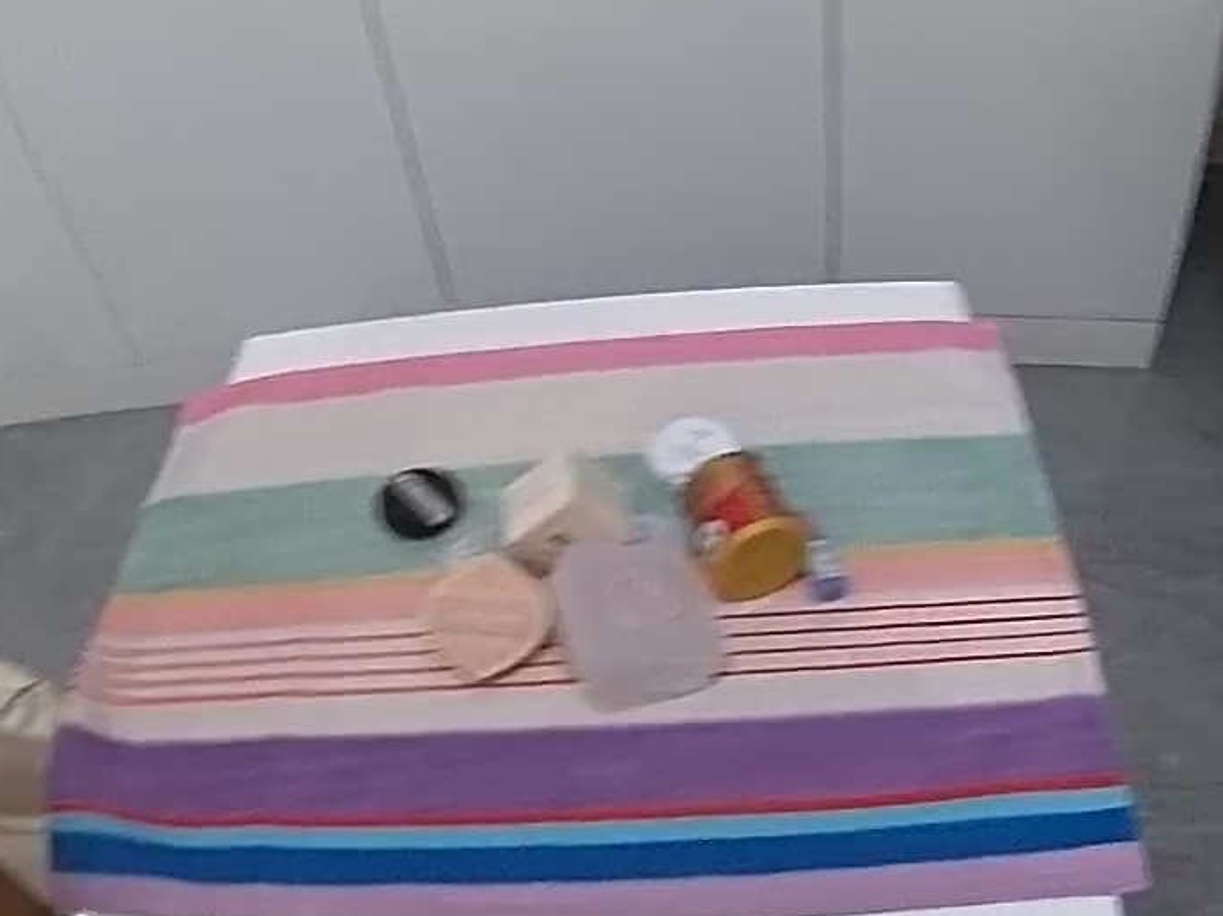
1. Starting at the white-lidded jar located at x=688, y=445 in the picture, which direction, right or left, leads horizontally to the round tan compact?
left
2. Would choosing the round tan compact be an error if the request was for whichever of the round tan compact and the orange jar located at x=745, y=534 is further left in the image?
no
3. After a horizontal mirror of the image, is the black round lid found to the right or left of the white-lidded jar located at x=688, y=445?
right
4. Would cropping away the right half of the photo leave the black round lid in it?
yes
5. With only a small cloth at hand, which would be easier to cover completely, the round tan compact or the striped cloth located at x=591, y=782?
the round tan compact
6. Looking from the camera, should the label 'the orange jar located at x=745, y=534 is on the right of the beige block located at x=559, y=511' be rejected?
no
